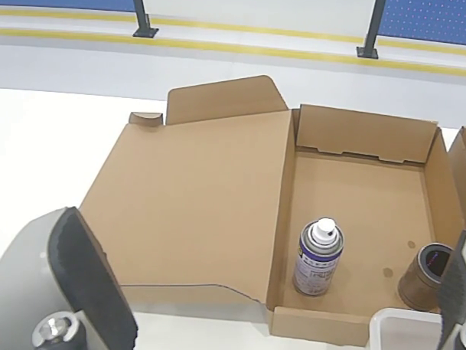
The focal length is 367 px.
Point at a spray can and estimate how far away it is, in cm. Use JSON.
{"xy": [318, 259], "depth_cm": 35.9}
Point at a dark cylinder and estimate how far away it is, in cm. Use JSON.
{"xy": [423, 287], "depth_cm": 39.0}
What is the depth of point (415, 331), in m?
0.333
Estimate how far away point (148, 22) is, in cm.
239.7
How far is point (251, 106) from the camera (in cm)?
54.2
